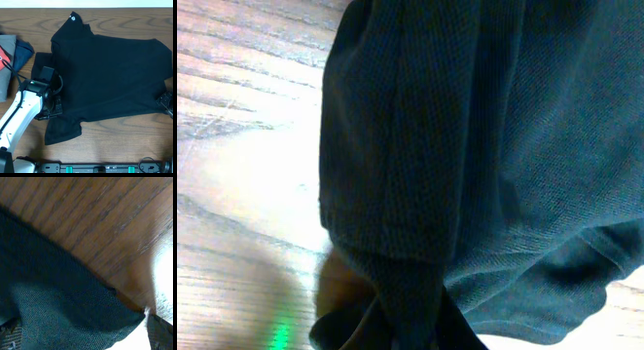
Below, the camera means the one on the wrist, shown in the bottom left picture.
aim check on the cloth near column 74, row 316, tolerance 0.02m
Yes

